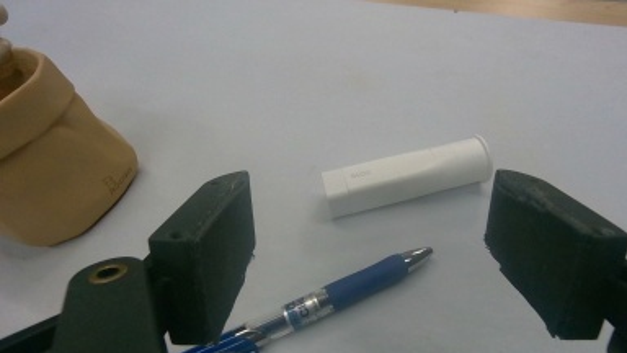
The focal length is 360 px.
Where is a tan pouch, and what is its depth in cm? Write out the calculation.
Location: (67, 159)
Edge pixels: (68, 82), (68, 237)
Apparent span = 237 - 82 = 155 px
Physical span ≈ 8.0 cm
Distance from the camera = focal length * physical span / apparent span = 360 * 8.0 / 155 = 18.6 cm
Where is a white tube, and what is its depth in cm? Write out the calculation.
Location: (377, 183)
Edge pixels: (327, 195), (488, 157)
Apparent span = sqrt((488 - 327)^2 + (195 - 157)^2) = 165 px
Physical span ≈ 8.5 cm
Distance from the camera = focal length * physical span / apparent span = 360 * 8.5 / 165 = 18.5 cm
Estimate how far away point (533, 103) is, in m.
0.24
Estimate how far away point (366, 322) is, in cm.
15.5
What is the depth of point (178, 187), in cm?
21.5
